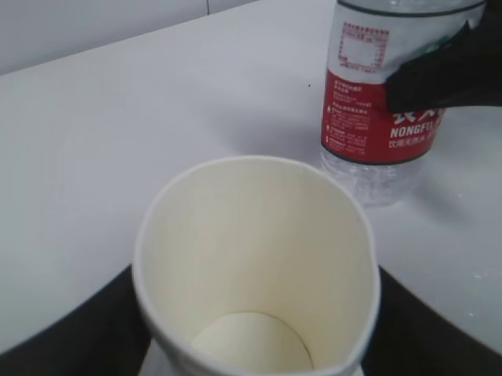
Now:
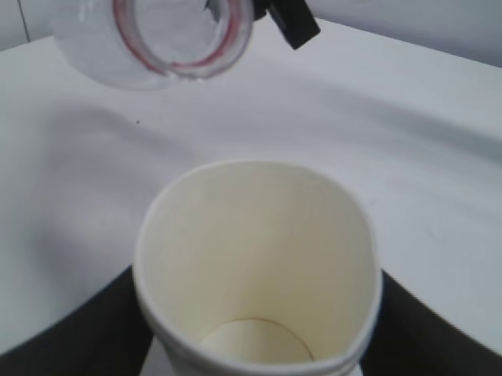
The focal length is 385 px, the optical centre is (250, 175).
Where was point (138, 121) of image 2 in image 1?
[309, 84]
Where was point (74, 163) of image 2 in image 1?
[256, 113]
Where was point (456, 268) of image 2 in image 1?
out of view
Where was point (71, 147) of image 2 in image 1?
[252, 100]
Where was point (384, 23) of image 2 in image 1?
out of view
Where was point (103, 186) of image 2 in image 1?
[281, 134]
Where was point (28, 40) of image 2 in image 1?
[208, 13]
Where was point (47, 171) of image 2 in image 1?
[234, 117]
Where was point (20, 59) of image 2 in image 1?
[202, 28]
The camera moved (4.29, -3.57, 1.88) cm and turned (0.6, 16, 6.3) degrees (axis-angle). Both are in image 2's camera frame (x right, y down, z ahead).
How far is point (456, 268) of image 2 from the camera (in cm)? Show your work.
In image 1: out of view, so can't triangulate
Depth ≈ 25.5 cm
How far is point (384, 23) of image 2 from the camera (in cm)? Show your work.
In image 1: out of view, so can't triangulate
Depth ≈ 63.1 cm
